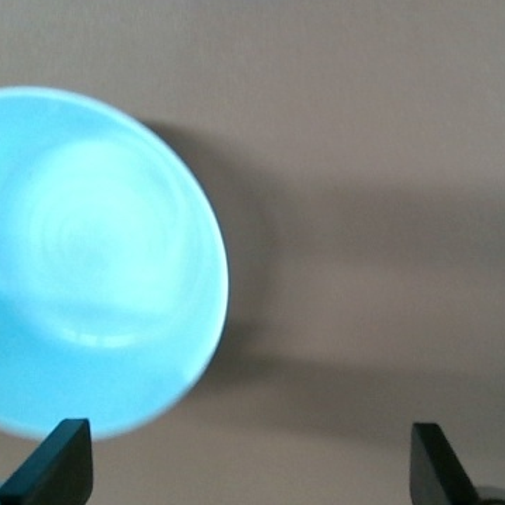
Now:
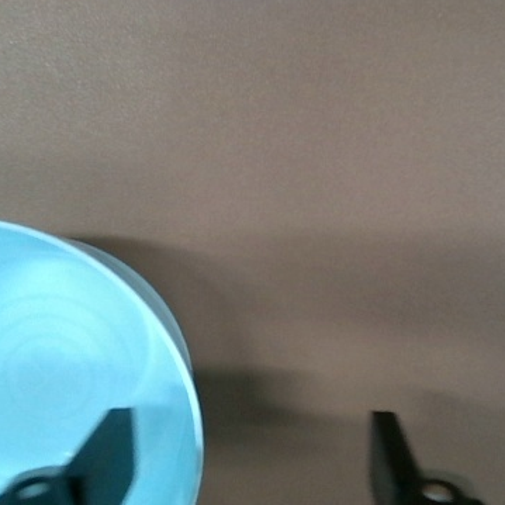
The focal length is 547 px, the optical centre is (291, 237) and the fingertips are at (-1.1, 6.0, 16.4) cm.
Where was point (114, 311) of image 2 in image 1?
[155, 188]
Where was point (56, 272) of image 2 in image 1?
[105, 149]
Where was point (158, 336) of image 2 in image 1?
[190, 213]
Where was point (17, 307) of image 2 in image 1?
[69, 182]
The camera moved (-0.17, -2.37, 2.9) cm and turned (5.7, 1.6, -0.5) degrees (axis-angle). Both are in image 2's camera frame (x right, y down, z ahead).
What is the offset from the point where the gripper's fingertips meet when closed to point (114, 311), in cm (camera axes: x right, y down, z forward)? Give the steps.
Match in image 1: (155, 188)
Lens distortion: small
With the camera's turn undone = (155, 188) rotated by (-5.7, -1.6, 0.5) degrees = (139, 241)
Disparity in y = 241 - 311 = -70 px
Pixels from centre = 241 - 237 = 4 px
Depth = (focal length * move down - pixels from centre * move ahead) / disparity = (547 * (-2.37) - 4 * 2.9) / (-70) = (-1296.39 - 11.6) / (-70) = -1307.99 / (-70) = 18.7 cm
Right of the camera = (x - centre x) * depth / focal length = (114 - 291) * 18.7 / 547 = -6.1 cm
Down from the camera = (y - centre y) * depth / focal length = (311 - 237) * 18.7 / 547 = 2.5 cm
Offset = (right, down, depth) - fingertips = (-6.1, 2.5, 18.7) - (-1.1, 6.0, 16.4) = (-5.0, -3.5, 2.3) cm
Between the fingers? no
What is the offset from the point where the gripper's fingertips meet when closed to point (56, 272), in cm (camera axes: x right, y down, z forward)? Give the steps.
Match in image 1: (105, 149)
Lens distortion: small
With the camera's turn undone = (105, 149) rotated by (-5.7, -1.6, 0.5) degrees = (91, 202)
Disparity in y = 202 - 272 = -70 px
Pixels from centre = 202 - 237 = -35 px
Depth = (focal length * move down - pixels from centre * move ahead) / disparity = (547 * (-2.37) - (-35) * 2.9) / (-70) = (-1296.39 - (-101.5)) / (-70) = -1194.89 / (-70) = 17.1 cm
Right of the camera = (x - centre x) * depth / focal length = (56 - 291) * 17.1 / 547 = -7.3 cm
Down from the camera = (y - centre y) * depth / focal length = (272 - 237) * 17.1 / 547 = 1.1 cm
Offset = (right, down, depth) - fingertips = (-7.3, 1.1, 17.1) - (-1.1, 6.0, 16.4) = (-6.2, -4.9, 0.7) cm
Between the fingers? no
